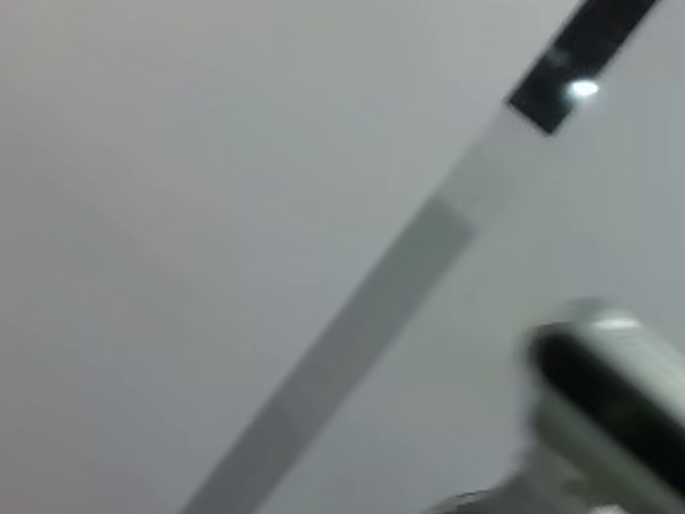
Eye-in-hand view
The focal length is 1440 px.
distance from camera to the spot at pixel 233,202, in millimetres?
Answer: 859 millimeters
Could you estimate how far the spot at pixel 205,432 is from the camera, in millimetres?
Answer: 855 millimeters
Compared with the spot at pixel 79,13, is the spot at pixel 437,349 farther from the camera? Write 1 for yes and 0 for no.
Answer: 1
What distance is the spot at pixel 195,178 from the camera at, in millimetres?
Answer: 857 millimeters
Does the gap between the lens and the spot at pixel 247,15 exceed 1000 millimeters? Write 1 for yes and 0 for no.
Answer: 0
